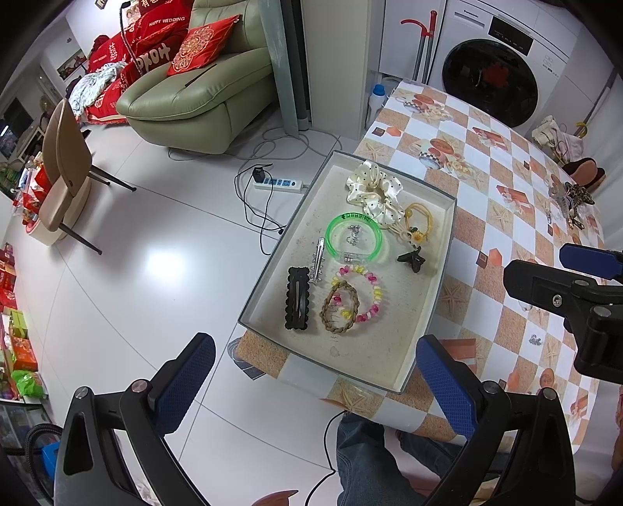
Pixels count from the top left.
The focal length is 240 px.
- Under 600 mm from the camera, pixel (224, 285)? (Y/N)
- N
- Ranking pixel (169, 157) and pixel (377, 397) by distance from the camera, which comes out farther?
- Pixel (169, 157), I'd say.
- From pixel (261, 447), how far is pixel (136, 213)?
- Around 1337 mm, point to point.
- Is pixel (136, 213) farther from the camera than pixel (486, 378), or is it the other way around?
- That's pixel (136, 213).
